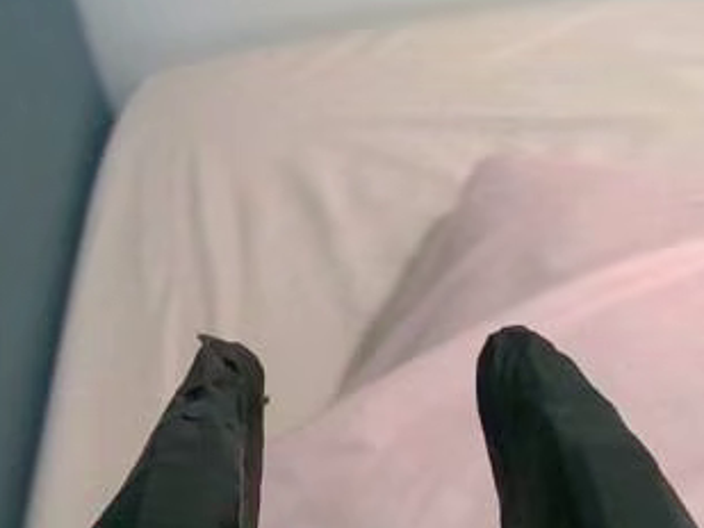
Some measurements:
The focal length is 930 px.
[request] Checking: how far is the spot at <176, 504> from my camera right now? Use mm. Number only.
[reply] 73
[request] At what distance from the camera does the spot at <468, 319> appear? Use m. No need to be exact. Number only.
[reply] 0.43
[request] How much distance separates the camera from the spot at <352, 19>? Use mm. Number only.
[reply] 890
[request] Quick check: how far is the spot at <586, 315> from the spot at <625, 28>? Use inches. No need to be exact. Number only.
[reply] 21
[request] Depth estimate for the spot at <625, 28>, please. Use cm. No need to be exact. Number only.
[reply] 86
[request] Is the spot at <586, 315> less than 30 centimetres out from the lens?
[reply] No
